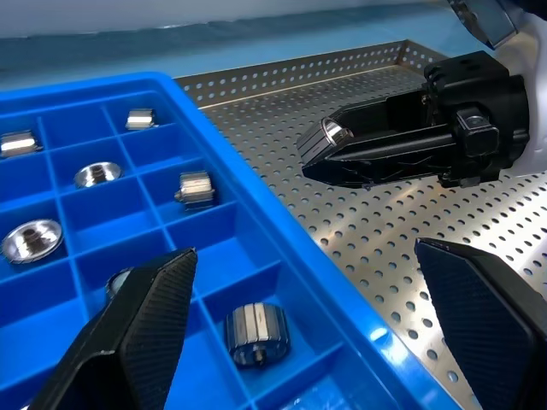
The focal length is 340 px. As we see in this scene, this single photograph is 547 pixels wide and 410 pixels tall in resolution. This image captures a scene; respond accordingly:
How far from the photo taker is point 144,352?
68 mm

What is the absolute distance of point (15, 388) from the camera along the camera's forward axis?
13.9 cm

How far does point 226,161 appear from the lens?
0.736ft

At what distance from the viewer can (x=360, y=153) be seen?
0.148 m

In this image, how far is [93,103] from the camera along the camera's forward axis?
0.268 m

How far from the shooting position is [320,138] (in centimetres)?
16.8

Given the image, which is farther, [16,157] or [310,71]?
[310,71]

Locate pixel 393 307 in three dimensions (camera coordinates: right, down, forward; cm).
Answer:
(8.1, 6.7, 22.7)

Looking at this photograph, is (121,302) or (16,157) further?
(16,157)

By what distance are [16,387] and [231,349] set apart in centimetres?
8.9

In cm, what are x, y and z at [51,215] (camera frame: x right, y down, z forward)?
(-14.0, 0.5, 21.1)

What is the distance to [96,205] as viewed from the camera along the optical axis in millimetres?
224

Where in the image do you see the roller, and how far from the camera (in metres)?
(334, 133), 0.168 metres

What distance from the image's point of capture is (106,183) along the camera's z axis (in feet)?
0.721

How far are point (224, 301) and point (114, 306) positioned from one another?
119mm

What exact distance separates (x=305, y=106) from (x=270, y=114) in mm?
51

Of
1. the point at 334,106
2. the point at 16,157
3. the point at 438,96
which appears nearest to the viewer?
the point at 438,96

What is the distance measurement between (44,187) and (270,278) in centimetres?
17.9
